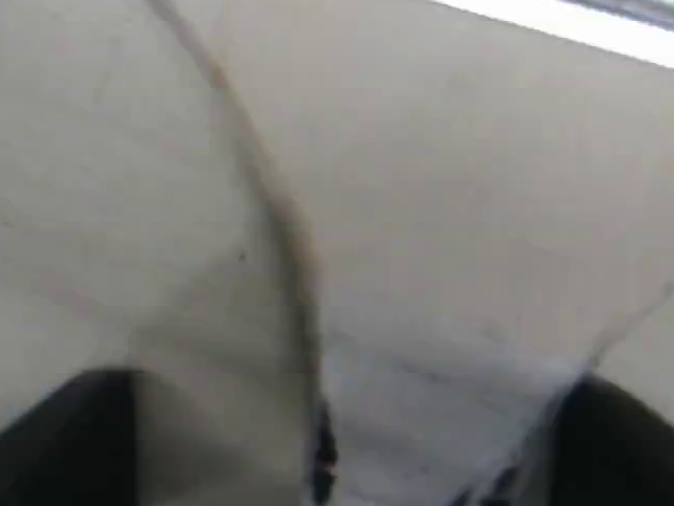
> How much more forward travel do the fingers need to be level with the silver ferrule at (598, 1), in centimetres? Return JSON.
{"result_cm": 1.1}
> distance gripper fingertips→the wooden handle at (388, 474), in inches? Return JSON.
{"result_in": 0.3}
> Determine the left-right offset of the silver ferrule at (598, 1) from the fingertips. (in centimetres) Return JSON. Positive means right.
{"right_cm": 3.0}
